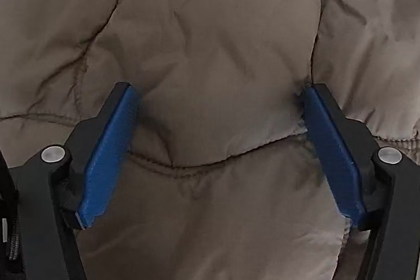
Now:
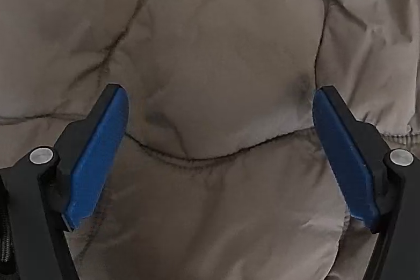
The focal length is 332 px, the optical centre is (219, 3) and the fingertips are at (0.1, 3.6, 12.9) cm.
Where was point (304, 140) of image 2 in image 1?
[299, 146]
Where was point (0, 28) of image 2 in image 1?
out of view
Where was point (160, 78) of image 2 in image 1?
[146, 76]
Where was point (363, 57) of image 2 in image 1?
[363, 54]
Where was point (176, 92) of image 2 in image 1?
[164, 92]
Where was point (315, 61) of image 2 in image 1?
[311, 58]
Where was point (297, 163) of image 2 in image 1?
[292, 171]
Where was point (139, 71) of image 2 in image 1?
[123, 68]
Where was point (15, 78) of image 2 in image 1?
out of view
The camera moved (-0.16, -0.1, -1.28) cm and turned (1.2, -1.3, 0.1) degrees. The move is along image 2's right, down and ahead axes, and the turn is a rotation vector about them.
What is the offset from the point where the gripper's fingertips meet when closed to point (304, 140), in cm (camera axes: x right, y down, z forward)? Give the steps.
Same point in image 1: (299, 146)
Lens distortion: large, but it has little effect on this depth
Without the rotation = (299, 146) rotated by (-1.2, 1.3, -0.1) degrees = (308, 155)
Disparity in y = 155 - 140 = 15 px
Pixels from centre = 155 - 3 = 152 px
Depth = (focal length * move down - pixels from centre * move ahead) / disparity = (332 * (-0.1) - 152 * (-1.28)) / 15 = (-33.2 - (-194.56)) / 15 = 161.36 / 15 = 10.8 cm
Right of the camera ~ 3.0 cm
Down from the camera ~ 4.9 cm
Offset = (right, down, depth) - fingertips = (3.0, 4.9, 10.8) - (0.1, 3.6, 12.9) = (2.9, 1.3, -2.1) cm
Between the fingers? maybe
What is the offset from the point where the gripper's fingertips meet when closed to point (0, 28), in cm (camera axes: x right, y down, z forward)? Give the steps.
Same point in image 1: out of view, so can't triangulate
Depth by eye ~ 14.5 cm
Right of the camera ~ -11.4 cm
Down from the camera ~ 1.3 cm
Offset = (right, down, depth) - fingertips = (-11.4, 1.3, 14.5) - (0.1, 3.6, 12.9) = (-11.5, -2.3, 1.6) cm
Between the fingers? no
